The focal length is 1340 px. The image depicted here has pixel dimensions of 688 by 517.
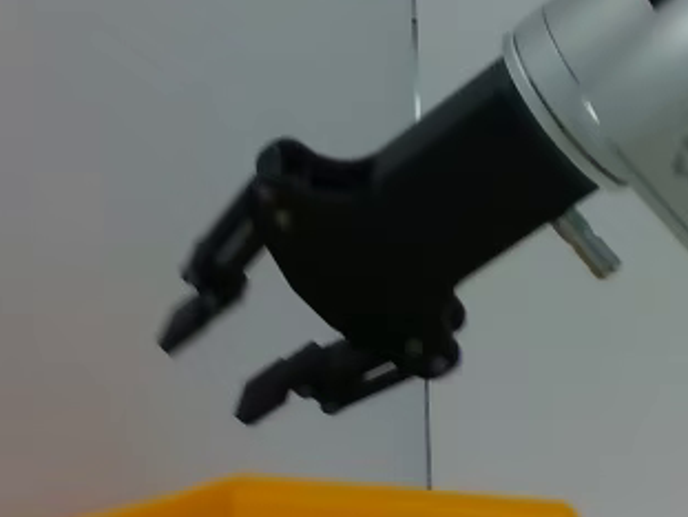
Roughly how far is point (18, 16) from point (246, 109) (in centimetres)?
17.7

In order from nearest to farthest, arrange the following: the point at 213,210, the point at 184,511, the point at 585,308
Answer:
the point at 184,511 → the point at 213,210 → the point at 585,308

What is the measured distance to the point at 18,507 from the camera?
2.016ft

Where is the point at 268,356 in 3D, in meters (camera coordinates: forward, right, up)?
(0.783, -0.044, -0.057)

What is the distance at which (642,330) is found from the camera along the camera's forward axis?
87.0cm

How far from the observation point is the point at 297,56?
32.04 inches

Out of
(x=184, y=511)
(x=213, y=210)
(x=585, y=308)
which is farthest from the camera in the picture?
(x=585, y=308)

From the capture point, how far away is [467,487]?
3.063 ft

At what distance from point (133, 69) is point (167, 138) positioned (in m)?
0.042

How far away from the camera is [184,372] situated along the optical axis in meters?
0.716

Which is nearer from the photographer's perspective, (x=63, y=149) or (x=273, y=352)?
(x=63, y=149)

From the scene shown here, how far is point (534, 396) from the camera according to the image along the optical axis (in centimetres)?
90.8

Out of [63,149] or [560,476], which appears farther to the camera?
[560,476]

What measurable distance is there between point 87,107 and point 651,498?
450mm

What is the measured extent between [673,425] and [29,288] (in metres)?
0.439

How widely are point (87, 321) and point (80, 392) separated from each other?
34 mm

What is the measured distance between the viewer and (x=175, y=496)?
0.632 metres

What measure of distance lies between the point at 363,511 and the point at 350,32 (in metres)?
0.358

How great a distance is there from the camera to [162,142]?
70.4 cm

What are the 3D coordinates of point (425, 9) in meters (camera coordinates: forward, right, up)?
(0.932, 0.057, 0.174)

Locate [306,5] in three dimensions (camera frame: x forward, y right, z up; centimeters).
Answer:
(82.5, -2.3, 15.6)

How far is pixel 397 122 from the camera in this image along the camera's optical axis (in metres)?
0.914

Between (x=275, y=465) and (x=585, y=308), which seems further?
(x=585, y=308)
